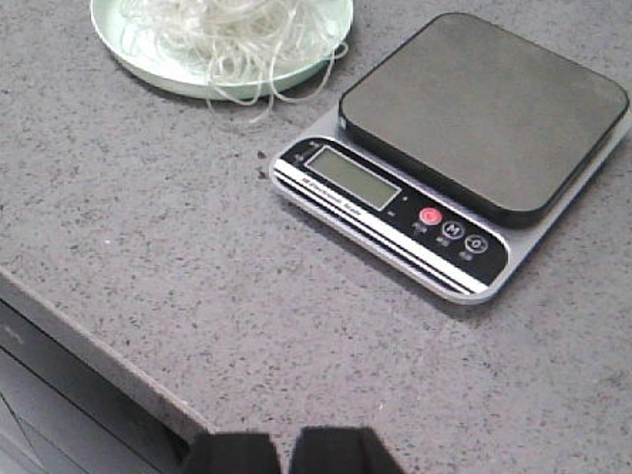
Before I do anything, I need to know how wide the scale near <449, 160> is. Round it.
=> 14 cm.
what's the real distance the scale near <449, 160> to the plate near <138, 53>
Round it.
=> 22 cm.
